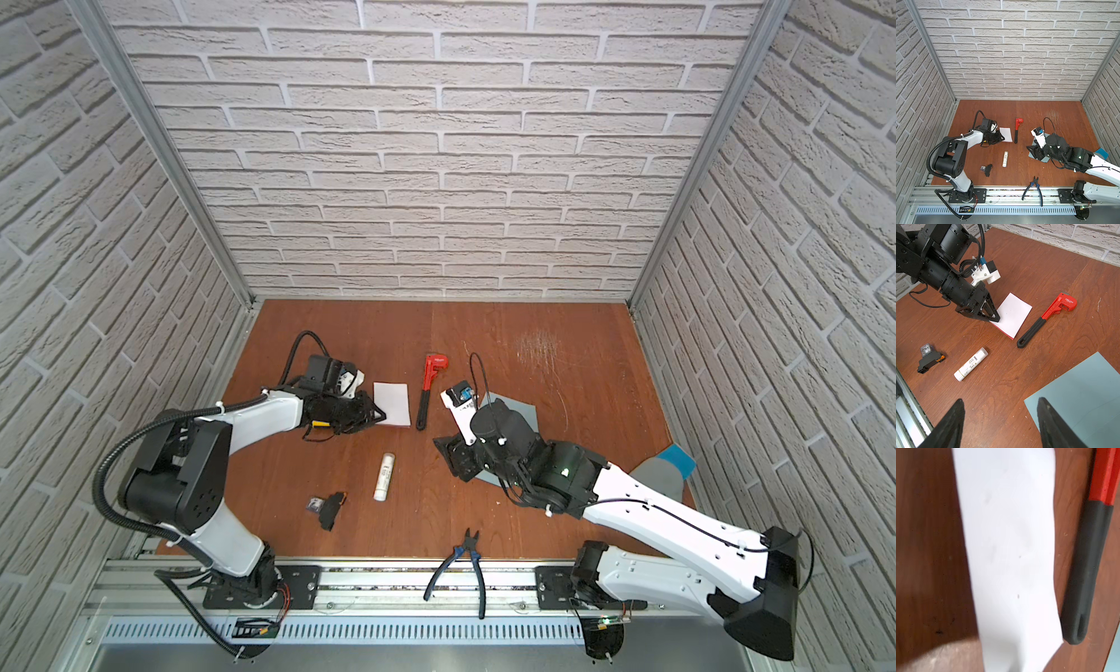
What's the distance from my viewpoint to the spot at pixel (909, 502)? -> About 9.0 centimetres from the camera.
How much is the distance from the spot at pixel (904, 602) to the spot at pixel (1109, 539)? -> They're about 18.9 centimetres apart.
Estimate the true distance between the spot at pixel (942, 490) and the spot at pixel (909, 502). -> Around 1.5 centimetres.
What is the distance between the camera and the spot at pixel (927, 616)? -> Somewhere near 10.1 centimetres.
